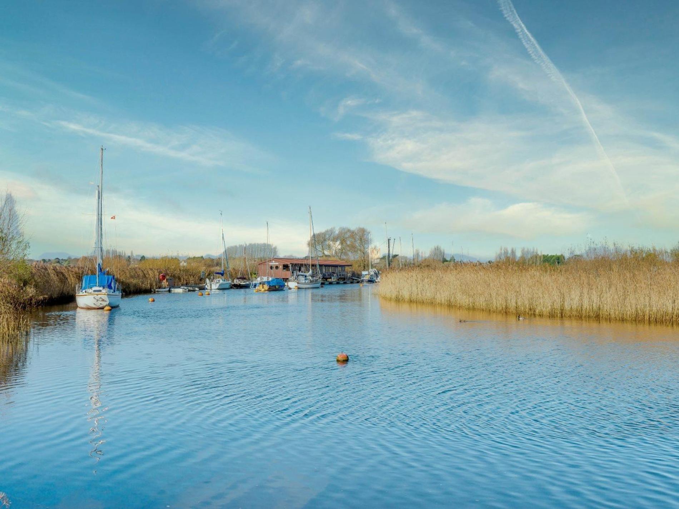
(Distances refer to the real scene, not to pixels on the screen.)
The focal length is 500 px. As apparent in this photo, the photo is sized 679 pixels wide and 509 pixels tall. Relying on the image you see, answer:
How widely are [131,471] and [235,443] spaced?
5.54ft

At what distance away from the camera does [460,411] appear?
10023mm

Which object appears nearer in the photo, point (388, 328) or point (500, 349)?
point (500, 349)

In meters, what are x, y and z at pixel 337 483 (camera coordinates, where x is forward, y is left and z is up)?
(6.63, 0.03, -3.01)

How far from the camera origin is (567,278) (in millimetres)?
26266

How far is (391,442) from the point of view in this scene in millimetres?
8250

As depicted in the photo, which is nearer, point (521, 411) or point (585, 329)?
point (521, 411)

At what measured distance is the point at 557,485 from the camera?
6.52 m

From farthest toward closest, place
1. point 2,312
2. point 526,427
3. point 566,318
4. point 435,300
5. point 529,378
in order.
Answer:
point 435,300 > point 566,318 > point 2,312 > point 529,378 > point 526,427

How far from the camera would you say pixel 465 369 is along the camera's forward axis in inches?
560

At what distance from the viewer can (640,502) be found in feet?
19.9

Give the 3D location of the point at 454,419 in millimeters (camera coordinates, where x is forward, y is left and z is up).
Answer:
(9477, -2157, -3106)

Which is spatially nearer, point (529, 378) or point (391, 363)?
point (529, 378)

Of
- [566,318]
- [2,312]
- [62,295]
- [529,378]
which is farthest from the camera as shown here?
[62,295]

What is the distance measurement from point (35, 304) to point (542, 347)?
32.9 metres

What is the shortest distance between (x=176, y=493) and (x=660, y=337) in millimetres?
19018

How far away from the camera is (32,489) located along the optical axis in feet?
21.2

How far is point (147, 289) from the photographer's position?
2616 inches

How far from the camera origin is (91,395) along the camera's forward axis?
11414 mm

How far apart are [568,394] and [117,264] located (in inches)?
2484

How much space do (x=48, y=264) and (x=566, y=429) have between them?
54108 millimetres

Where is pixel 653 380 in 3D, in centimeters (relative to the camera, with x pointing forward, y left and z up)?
(1228, -764, -306)

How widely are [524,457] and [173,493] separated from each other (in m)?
4.98
